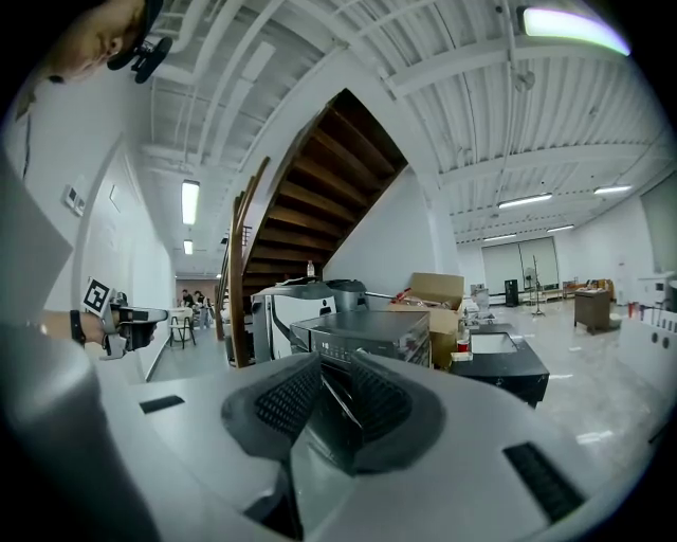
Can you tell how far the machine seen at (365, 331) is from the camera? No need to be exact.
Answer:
~0.6 m
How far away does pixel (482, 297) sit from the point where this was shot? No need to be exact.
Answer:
~4.2 m
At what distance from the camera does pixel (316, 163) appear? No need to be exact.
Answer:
~1.3 m
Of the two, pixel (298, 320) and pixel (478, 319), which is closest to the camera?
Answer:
Pixel (298, 320)
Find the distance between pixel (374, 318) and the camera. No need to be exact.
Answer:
~0.8 m
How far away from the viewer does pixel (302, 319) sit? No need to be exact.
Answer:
~1.1 m
